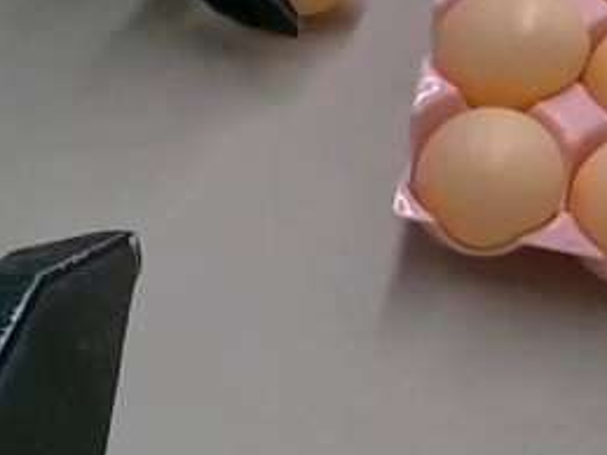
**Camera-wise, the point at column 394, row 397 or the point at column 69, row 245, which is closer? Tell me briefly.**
Looks like the point at column 69, row 245.

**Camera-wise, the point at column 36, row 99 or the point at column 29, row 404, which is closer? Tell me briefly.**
Looks like the point at column 29, row 404.

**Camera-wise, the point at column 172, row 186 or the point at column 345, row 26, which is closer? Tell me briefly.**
Looks like the point at column 172, row 186.

